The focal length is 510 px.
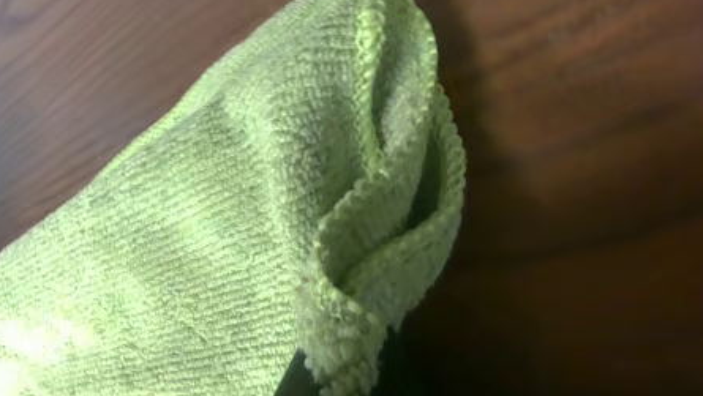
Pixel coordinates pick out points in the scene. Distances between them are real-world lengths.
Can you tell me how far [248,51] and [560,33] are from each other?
80mm

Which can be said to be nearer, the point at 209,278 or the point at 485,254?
the point at 485,254

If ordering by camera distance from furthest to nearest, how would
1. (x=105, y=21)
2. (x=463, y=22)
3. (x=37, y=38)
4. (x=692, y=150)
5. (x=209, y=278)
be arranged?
1. (x=37, y=38)
2. (x=105, y=21)
3. (x=209, y=278)
4. (x=463, y=22)
5. (x=692, y=150)

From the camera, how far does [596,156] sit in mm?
84

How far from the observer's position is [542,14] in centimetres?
9.2

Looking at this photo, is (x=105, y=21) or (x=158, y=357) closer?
(x=158, y=357)

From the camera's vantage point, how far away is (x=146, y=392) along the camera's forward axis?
0.146m

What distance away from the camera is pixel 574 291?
0.083 m

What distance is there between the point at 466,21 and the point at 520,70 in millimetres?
16

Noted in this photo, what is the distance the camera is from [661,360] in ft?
0.247

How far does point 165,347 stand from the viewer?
0.141 m

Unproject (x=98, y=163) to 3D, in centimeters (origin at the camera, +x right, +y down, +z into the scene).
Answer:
(-9.3, -1.3, 18.6)

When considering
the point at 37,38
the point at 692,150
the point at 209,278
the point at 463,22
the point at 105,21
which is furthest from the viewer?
the point at 37,38

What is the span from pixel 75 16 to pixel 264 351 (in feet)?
0.619

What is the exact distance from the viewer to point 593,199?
0.274 ft

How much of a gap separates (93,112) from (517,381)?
17.9cm

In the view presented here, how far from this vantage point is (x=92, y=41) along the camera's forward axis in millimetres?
207

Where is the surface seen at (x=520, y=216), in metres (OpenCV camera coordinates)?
(0.029, 0.003, 0.090)

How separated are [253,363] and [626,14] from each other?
103 millimetres

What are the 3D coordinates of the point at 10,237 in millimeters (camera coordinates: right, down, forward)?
(-155, 18, 229)

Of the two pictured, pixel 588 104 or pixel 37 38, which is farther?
pixel 37 38

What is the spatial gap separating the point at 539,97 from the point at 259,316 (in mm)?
77

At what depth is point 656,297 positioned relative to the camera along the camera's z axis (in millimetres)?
76
